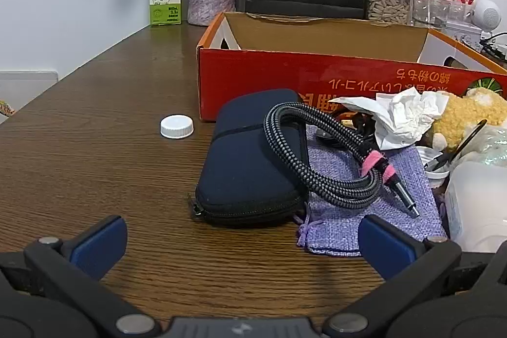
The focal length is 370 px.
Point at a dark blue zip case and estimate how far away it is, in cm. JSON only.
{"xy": [246, 157], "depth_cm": 23.0}
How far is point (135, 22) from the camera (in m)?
0.917
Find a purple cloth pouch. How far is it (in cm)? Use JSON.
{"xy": [352, 211], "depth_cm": 21.6}
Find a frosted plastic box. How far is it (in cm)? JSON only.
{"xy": [495, 206], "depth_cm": 16.8}
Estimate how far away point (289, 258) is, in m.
0.197
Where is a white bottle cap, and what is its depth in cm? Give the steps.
Location: (176, 125)
Endpoints: (159, 127), (194, 127)
Size in pixels = 194 − 159 = 35 px
Actual size ≈ 3.1 cm
Distance from the camera = focal length × actual size ÷ size in pixels = 370 × 3.1 ÷ 35 = 32.8 cm
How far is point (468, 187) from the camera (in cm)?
19.5
